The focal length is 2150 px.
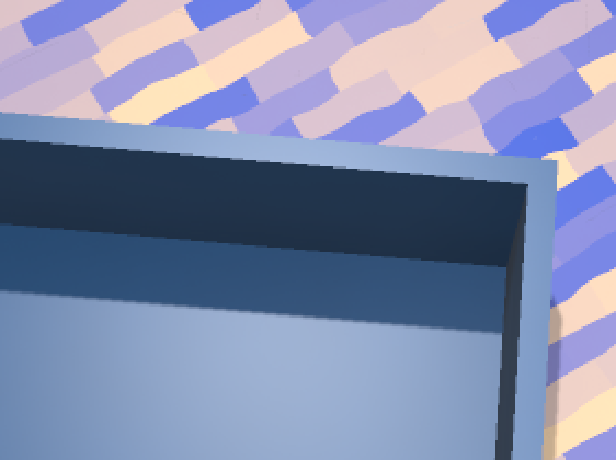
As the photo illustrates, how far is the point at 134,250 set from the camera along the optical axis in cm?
73.3

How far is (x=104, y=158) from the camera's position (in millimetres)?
677

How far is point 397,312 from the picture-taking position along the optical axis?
72.5 cm

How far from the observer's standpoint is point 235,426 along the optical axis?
710 mm

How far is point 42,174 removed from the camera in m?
0.693

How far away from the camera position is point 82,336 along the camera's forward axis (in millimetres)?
722

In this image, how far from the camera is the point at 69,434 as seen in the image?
2.325 ft

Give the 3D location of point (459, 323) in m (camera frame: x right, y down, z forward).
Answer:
(0.051, 0.031, 0.724)

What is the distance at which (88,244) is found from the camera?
734 mm

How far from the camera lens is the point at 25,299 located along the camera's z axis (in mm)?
727
